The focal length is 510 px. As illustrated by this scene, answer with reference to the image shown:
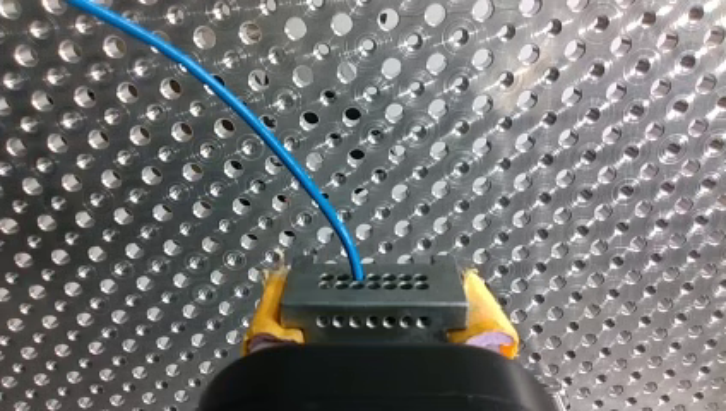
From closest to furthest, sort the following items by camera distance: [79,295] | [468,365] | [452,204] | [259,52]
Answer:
[468,365], [259,52], [452,204], [79,295]

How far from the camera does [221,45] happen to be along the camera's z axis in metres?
0.250

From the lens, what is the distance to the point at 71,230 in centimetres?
29.1

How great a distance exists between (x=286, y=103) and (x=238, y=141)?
3.3 cm

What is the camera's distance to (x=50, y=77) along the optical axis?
255 millimetres

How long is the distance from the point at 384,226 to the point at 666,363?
8.20 inches

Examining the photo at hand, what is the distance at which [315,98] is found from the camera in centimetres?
26.3

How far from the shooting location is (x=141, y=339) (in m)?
0.324

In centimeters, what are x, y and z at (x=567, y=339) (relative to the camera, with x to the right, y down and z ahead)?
(12.8, 7.6, 32.7)

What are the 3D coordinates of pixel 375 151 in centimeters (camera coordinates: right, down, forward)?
(0.6, -3.7, 27.5)

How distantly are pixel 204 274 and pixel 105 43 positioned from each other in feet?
0.438

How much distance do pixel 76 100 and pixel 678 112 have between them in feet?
1.008

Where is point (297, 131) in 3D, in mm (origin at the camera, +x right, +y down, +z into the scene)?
(-36, -46, 269)

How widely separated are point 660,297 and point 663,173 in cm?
8.1

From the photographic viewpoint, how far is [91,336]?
0.323 meters

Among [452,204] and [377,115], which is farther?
[452,204]

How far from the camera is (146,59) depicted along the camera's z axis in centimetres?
25.3

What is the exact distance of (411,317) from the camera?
0.112 m

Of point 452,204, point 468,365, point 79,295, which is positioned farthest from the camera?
point 79,295

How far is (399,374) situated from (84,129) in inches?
9.79

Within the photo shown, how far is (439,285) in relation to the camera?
117 mm

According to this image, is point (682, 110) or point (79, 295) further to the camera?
point (79, 295)
